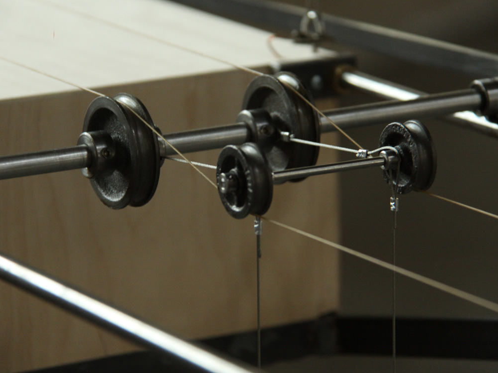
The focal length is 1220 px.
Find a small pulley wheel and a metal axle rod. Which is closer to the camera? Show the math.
Small pulley wheel: at (127, 151), depth ≈ 62.2 cm
Metal axle rod: at (336, 117), depth ≈ 69.2 cm
Comparison: 62.2 < 69.2
Closer: small pulley wheel
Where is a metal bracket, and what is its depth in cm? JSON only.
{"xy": [319, 73], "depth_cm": 84.5}
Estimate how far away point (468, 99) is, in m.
0.727
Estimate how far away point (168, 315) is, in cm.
83.3
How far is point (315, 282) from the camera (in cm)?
88.8
